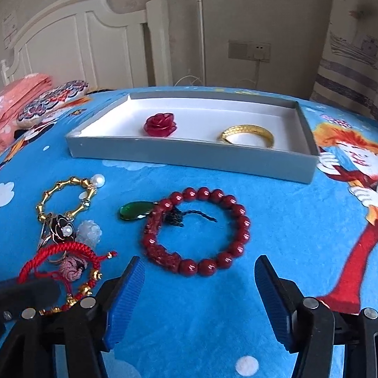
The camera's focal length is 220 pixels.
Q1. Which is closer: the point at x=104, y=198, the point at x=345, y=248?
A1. point at x=345, y=248

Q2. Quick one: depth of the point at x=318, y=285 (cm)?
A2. 11.7

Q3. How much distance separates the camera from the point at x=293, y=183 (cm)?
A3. 19.4

